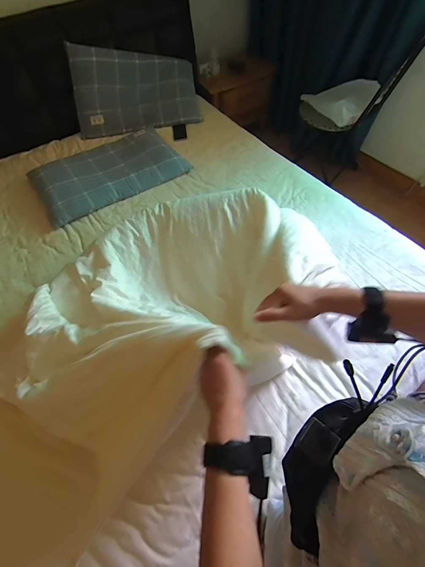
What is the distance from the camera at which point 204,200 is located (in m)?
0.973

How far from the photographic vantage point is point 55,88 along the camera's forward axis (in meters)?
1.486

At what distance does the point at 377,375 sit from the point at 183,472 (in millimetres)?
611

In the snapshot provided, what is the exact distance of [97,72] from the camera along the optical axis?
1.390 meters

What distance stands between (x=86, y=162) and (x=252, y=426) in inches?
51.66

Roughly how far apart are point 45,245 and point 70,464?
842 mm

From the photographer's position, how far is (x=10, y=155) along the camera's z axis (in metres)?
1.492

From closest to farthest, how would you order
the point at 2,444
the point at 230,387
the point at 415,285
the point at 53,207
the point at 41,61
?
the point at 230,387 < the point at 2,444 < the point at 415,285 < the point at 53,207 < the point at 41,61

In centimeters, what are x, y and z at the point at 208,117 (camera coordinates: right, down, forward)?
(-2.2, -92.9, 155.0)

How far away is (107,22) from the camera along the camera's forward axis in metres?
1.326

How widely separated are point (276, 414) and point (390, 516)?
1.960 feet

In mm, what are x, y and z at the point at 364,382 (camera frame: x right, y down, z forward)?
(451, 294, 823)

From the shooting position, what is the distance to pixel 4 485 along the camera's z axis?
2.357ft

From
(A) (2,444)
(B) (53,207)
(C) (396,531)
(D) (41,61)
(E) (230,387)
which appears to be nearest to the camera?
(C) (396,531)

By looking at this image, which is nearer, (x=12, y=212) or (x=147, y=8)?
(x=12, y=212)

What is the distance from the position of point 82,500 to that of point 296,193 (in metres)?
1.312

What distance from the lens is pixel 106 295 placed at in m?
0.830

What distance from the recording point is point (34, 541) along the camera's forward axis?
2.188 ft

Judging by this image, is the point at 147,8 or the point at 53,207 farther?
the point at 147,8

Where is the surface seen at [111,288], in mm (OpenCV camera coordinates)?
(-308, 15, 843)

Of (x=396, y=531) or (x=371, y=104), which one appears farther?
(x=371, y=104)

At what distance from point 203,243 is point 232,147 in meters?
0.787

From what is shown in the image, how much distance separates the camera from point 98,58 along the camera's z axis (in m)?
1.371
